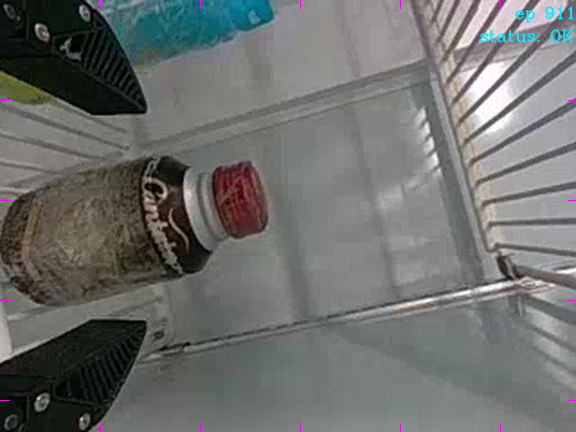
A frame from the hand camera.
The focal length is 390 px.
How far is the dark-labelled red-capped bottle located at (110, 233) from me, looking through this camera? ~18.0 centimeters
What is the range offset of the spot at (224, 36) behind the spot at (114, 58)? ~5.6 centimeters
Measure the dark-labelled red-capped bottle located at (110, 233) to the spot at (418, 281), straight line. ~24.4 centimeters
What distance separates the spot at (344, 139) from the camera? ~34.3 centimeters
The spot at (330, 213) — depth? ~34.1 centimeters
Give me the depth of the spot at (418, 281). ~32.5 centimeters
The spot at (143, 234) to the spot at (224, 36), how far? ~11.2 centimeters
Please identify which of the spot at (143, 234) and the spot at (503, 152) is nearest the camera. The spot at (143, 234)
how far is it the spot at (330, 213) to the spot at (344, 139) ~6.6 centimeters
